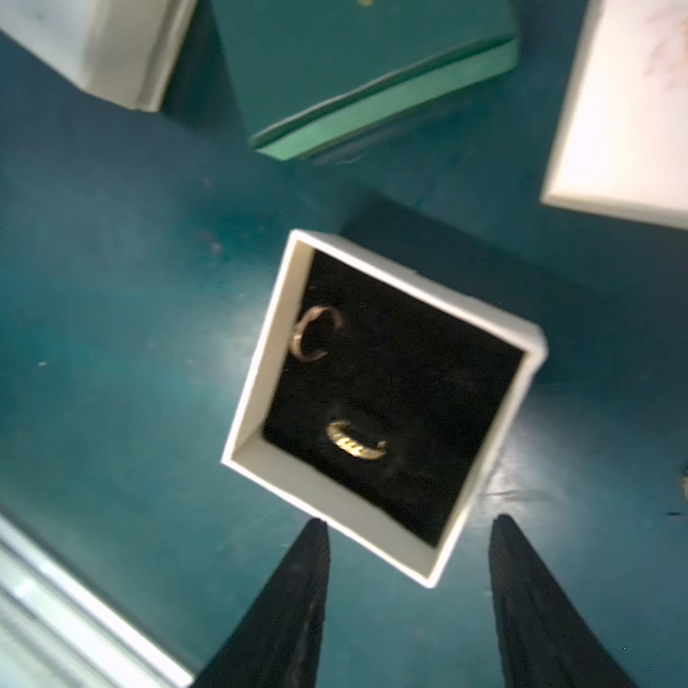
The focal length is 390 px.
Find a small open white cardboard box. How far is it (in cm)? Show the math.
Pixel: (262, 357)
Edges: (255, 350), (495, 463)
Size in the image = √((495 - 255)² + (463 - 350)²) = 265 px
Actual size ≈ 8.8 cm
Depth = focal length × actual size / size in the image = 390 × 8.8 / 265 = 13.0 cm
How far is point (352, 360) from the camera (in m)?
0.143
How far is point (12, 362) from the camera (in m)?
0.206
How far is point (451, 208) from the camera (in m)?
0.143
